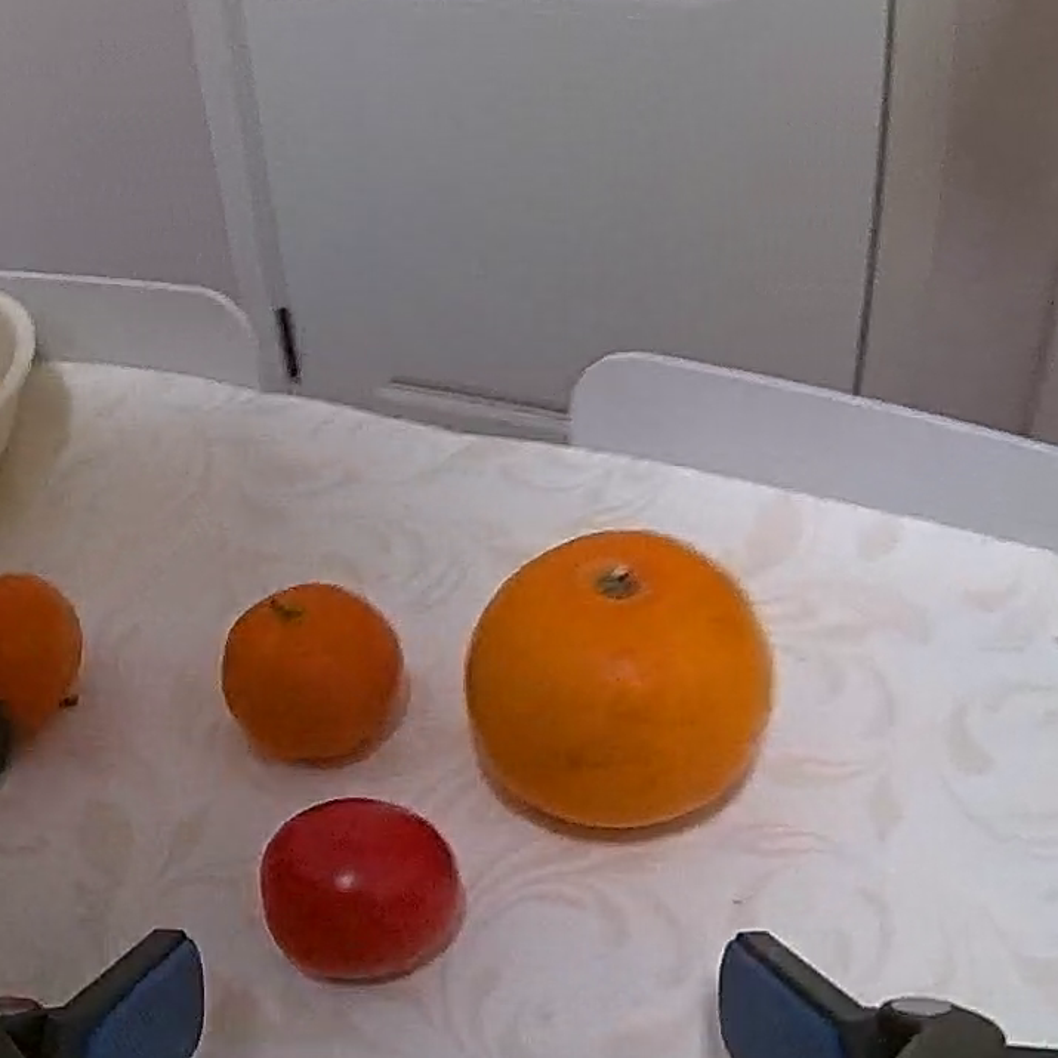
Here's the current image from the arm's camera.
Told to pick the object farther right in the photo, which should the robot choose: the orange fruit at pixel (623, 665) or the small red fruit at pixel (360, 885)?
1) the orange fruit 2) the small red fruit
1
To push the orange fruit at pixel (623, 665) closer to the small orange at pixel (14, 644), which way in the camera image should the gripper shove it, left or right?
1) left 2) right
1
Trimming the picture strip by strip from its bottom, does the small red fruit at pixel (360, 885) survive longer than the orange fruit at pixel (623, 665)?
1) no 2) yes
1
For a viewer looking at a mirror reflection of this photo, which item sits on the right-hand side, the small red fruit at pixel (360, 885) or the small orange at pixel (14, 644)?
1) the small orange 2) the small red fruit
1
